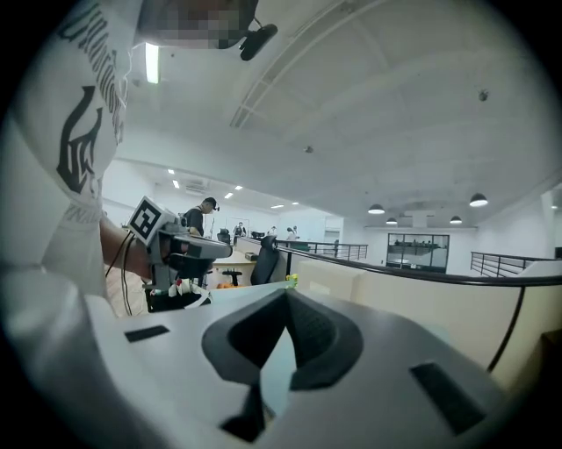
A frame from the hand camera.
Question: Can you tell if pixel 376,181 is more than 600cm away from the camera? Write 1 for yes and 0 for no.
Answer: 0

